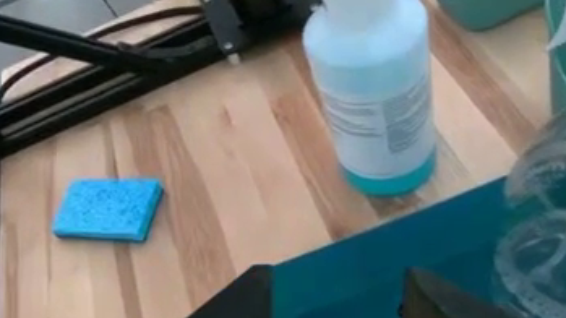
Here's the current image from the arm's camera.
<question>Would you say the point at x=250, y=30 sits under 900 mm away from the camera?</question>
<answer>yep</answer>
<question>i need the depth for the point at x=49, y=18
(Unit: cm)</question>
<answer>The point at x=49, y=18 lies at roughly 251.7 cm from the camera.</answer>
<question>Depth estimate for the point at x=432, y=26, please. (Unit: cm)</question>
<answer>From the lens, the point at x=432, y=26 is about 57.8 cm away.</answer>
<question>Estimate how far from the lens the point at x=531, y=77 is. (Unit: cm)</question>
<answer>The camera sees the point at x=531, y=77 at a depth of 50.0 cm.</answer>
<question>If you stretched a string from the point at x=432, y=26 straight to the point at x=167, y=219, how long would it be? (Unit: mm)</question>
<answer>From the point at x=432, y=26 to the point at x=167, y=219 it is 346 mm.</answer>
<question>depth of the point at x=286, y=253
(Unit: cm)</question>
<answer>The point at x=286, y=253 lies at roughly 45.1 cm from the camera.</answer>
